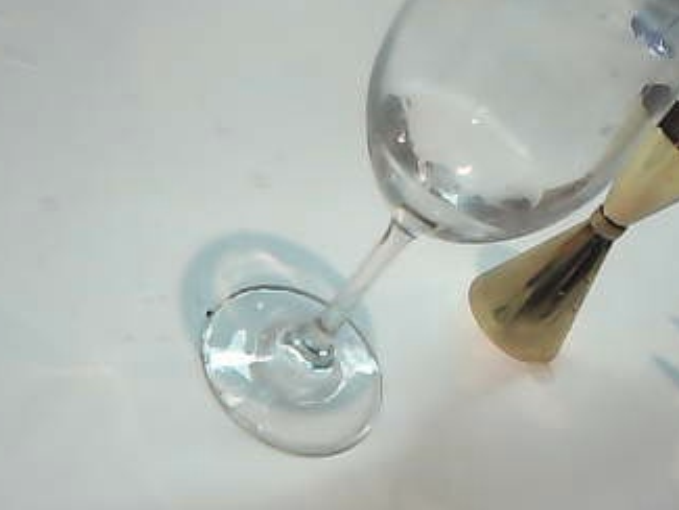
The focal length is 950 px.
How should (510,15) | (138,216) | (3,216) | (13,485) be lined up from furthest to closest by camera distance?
(138,216)
(3,216)
(13,485)
(510,15)

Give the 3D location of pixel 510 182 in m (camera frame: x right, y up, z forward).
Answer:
(0.045, 0.019, 0.244)

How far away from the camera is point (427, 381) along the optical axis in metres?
0.394

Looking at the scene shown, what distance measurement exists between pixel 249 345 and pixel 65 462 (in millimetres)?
83

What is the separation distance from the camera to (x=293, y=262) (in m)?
0.401

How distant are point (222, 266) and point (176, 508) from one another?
10.7 cm

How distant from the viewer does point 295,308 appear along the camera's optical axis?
38.1 cm

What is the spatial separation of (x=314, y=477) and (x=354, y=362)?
5.5 cm

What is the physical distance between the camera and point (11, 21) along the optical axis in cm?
41.2

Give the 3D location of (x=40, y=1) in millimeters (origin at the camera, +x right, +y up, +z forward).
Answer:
(-132, 113, 430)

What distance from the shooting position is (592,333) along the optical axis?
1.540ft

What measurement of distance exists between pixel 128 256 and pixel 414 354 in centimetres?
12.5

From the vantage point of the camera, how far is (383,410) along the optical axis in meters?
0.373

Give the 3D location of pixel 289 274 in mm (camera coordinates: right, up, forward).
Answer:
(-21, -8, 395)

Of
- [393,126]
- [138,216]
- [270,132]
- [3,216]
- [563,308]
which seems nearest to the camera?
[393,126]

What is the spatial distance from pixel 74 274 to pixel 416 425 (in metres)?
0.143

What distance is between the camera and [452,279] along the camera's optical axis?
444 millimetres

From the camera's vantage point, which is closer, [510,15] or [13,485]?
[510,15]

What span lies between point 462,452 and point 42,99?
222 mm

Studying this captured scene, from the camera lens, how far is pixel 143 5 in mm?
465

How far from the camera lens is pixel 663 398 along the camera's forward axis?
0.463 metres

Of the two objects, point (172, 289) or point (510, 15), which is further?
point (172, 289)
